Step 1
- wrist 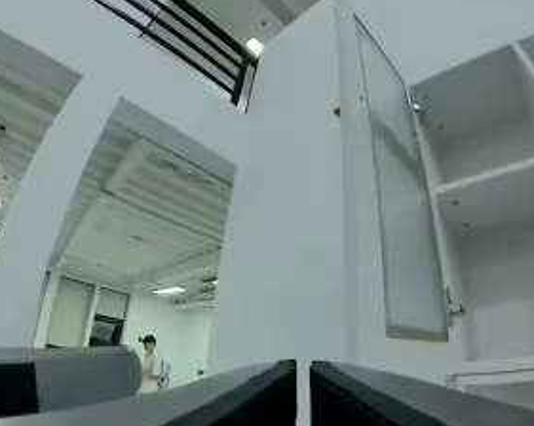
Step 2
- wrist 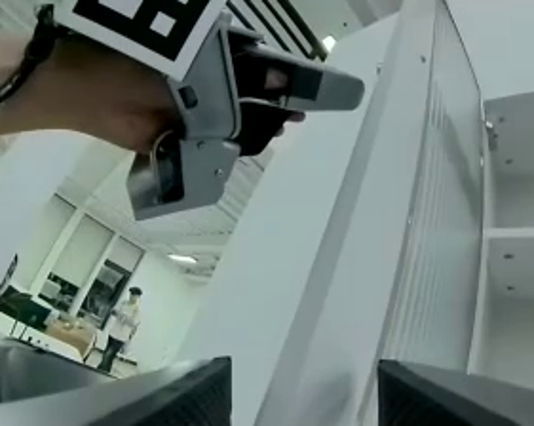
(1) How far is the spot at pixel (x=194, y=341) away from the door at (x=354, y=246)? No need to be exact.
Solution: 1188 millimetres
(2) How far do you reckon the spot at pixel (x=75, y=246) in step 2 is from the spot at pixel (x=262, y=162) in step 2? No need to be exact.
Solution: 5087 millimetres
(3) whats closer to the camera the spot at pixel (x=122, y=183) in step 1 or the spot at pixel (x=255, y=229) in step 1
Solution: the spot at pixel (x=255, y=229) in step 1
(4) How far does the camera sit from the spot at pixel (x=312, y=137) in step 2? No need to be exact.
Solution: 1478 millimetres
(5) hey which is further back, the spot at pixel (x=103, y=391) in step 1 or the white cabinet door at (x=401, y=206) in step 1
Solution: the white cabinet door at (x=401, y=206) in step 1
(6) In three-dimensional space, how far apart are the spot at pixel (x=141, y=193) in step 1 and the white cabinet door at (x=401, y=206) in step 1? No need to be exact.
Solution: 2621 millimetres
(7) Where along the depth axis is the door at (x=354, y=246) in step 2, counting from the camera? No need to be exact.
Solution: 112 millimetres
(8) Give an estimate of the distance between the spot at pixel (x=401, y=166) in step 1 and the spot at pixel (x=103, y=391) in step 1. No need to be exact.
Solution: 408 millimetres
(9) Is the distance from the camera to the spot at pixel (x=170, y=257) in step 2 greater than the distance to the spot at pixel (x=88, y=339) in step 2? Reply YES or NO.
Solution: YES
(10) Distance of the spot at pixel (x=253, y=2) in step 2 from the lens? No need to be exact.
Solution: 2017 millimetres
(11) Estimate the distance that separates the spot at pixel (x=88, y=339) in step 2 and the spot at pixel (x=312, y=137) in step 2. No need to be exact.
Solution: 4916 millimetres
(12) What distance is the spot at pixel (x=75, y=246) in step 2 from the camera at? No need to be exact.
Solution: 5121 millimetres
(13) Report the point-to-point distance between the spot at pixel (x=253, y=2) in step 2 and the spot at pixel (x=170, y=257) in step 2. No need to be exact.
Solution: 4657 millimetres
